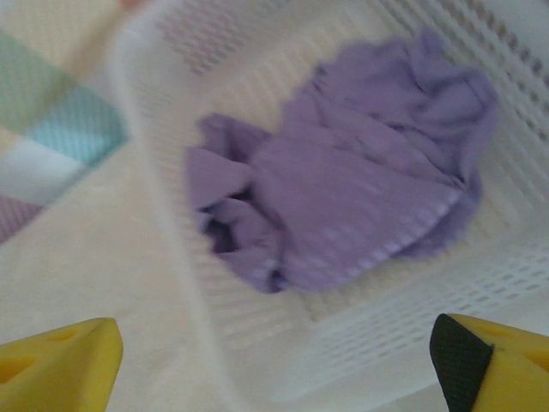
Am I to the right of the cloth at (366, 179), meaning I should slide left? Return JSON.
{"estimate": false}
